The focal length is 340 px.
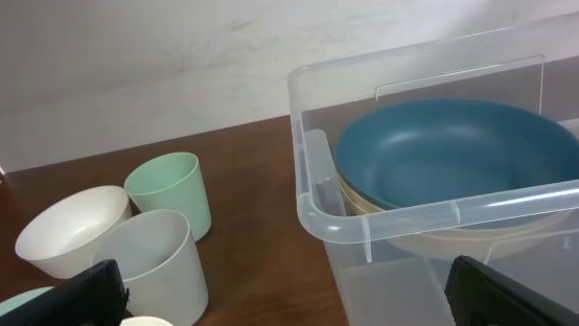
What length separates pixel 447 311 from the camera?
217 mm

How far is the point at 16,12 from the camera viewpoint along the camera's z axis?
51.6 centimetres

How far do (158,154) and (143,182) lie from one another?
0.229m

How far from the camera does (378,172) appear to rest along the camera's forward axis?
0.360 metres

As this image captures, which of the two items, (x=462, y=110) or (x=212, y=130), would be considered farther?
(x=212, y=130)

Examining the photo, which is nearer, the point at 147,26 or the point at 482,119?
the point at 482,119

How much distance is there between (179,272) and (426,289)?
169 mm

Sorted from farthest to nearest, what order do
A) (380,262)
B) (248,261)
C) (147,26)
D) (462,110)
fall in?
(147,26) > (462,110) > (248,261) > (380,262)

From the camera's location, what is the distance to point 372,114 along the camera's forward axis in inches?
14.97

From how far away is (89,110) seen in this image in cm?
59.2

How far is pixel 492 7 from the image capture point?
1.823 feet

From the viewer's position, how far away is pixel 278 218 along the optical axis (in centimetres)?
38.1

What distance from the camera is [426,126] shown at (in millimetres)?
386

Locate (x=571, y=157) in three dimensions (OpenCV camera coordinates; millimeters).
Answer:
(226, -5, 269)

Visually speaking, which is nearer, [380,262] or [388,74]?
[380,262]

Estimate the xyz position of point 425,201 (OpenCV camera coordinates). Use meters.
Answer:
(0.128, 0.036, 0.319)

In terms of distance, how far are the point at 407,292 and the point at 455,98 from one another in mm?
256

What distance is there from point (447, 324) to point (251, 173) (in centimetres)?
30.7

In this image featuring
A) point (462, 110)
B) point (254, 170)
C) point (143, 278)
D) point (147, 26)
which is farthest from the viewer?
point (147, 26)

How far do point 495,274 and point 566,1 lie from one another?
700 millimetres

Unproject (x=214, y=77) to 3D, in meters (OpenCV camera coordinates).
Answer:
(-0.129, -0.146, 0.581)

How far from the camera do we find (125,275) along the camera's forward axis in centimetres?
27.8

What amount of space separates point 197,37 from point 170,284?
0.425 meters
